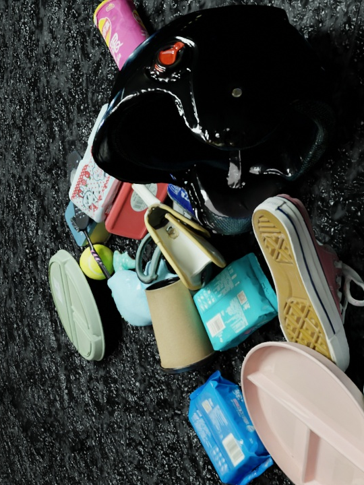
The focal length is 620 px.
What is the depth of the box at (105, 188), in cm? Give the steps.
Edges: (103, 105), (137, 239)
Physical size parallel to the image plane ≈ 22.0 cm
Apparent size = √((137 - 103)² + (239 - 105)²) = 138 px
Depth = focal length × physical size / apparent size = 620 × 22.0 / 138 = 98.8 cm
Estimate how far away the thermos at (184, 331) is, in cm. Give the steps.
Edges: (157, 282), (191, 369)
Physical size parallel to the image plane ≈ 14.0 cm
Apparent size = √((191 - 157)² + (369 - 282)²) = 93 px
Depth = focal length × physical size / apparent size = 620 × 14.0 / 93 = 93.3 cm
